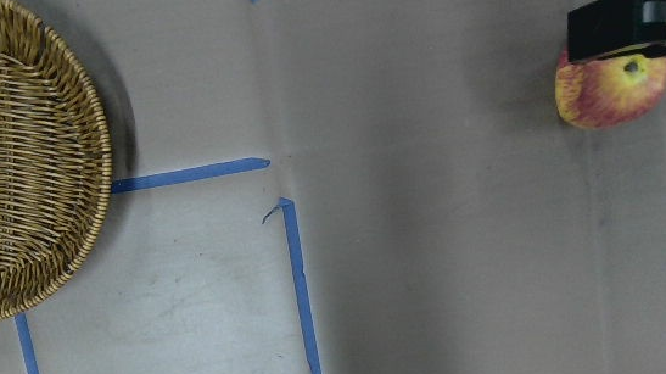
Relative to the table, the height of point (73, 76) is 0.03 m.
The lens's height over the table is 0.46 m.
